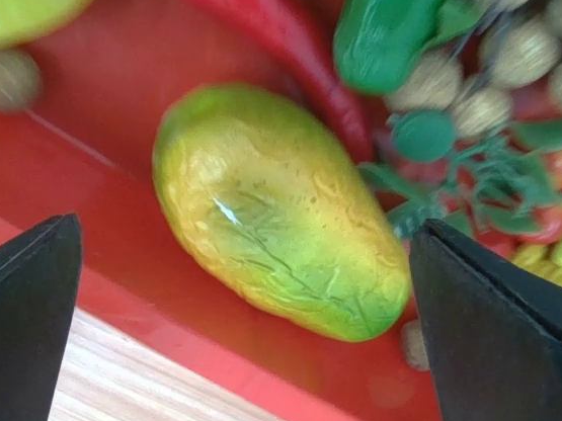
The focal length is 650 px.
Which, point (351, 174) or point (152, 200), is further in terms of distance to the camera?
point (152, 200)

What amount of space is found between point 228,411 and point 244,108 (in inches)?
6.70

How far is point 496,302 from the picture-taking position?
0.10 meters

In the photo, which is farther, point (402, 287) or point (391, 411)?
point (391, 411)

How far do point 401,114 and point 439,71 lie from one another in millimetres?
21

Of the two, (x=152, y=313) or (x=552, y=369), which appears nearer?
(x=552, y=369)

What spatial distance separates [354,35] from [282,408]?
0.404ft

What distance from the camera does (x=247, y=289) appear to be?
210mm

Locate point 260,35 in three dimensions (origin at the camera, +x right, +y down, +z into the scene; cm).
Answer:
(-0.7, -6.0, 21.8)

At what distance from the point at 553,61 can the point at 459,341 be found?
0.509ft

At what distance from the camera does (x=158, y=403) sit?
12.01 inches

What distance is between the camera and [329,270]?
207 mm

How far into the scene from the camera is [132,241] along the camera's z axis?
0.713 ft

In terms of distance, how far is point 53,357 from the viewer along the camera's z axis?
0.431ft

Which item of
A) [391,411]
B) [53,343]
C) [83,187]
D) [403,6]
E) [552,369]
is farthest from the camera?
[391,411]

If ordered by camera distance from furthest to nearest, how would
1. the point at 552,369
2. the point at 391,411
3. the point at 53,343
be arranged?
the point at 391,411
the point at 53,343
the point at 552,369

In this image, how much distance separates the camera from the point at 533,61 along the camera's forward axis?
9.18 inches

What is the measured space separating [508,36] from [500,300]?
0.16 metres

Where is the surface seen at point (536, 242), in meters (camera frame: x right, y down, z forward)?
(0.105, 0.013, 0.278)

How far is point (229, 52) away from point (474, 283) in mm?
153

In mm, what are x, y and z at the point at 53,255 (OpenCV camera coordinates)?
(-45, 9, 129)

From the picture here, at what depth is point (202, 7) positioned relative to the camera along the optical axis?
21.1cm

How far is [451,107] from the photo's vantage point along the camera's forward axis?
245 millimetres
